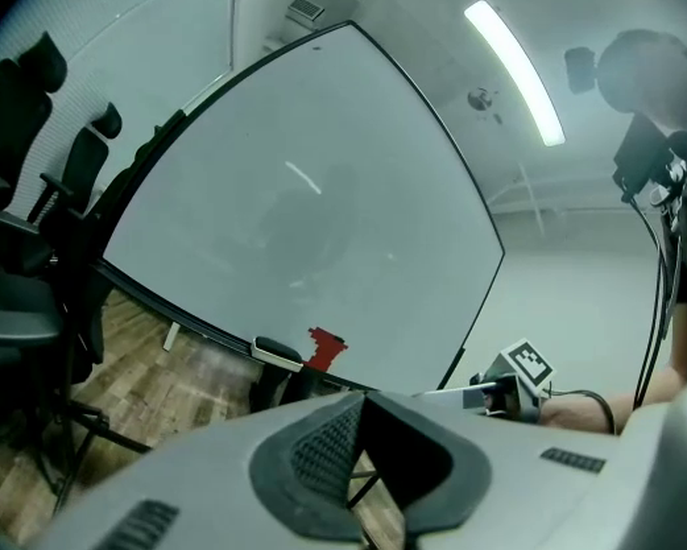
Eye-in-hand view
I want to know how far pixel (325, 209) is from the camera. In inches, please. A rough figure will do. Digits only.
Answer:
15
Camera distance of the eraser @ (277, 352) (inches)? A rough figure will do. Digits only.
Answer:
13
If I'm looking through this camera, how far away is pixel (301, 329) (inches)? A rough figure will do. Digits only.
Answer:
15
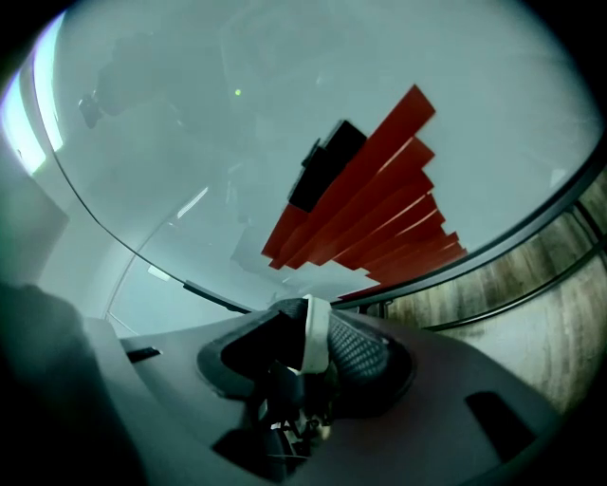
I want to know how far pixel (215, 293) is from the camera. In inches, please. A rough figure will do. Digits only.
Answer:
15
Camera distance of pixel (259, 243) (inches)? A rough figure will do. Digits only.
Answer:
3
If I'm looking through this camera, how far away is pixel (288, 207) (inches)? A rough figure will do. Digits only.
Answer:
2
